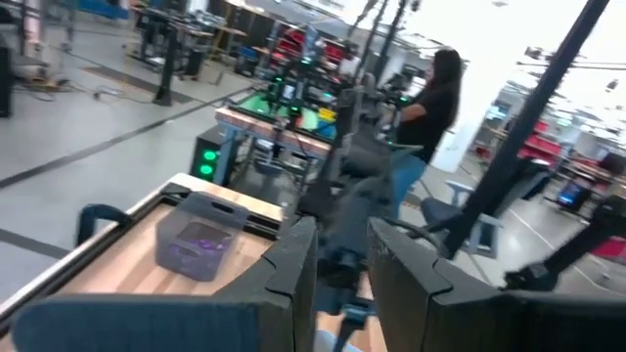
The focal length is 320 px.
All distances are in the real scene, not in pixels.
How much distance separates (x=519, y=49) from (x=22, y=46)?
241.24 inches

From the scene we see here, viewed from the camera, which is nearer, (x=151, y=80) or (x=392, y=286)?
(x=392, y=286)

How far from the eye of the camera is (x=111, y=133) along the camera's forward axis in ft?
9.480

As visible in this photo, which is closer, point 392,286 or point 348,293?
point 392,286

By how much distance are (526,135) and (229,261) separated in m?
0.695

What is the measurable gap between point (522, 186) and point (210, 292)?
6.628 ft

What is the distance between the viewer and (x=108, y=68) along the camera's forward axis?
436.2 cm

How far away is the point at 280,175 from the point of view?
3.018m

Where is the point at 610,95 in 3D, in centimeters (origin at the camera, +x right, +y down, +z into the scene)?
(379.1, -106.6, 402.3)

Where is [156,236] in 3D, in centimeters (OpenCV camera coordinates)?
(-29.5, 10.8, 58.9)

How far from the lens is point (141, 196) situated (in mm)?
2242

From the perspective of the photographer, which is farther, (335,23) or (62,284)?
(335,23)

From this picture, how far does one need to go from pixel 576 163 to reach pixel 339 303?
17.856 ft

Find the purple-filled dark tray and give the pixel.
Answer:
(201, 240)

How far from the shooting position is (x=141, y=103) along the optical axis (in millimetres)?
3808

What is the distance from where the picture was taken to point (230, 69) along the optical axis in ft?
17.827

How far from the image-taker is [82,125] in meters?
2.823

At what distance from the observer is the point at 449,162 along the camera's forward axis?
492.9 centimetres
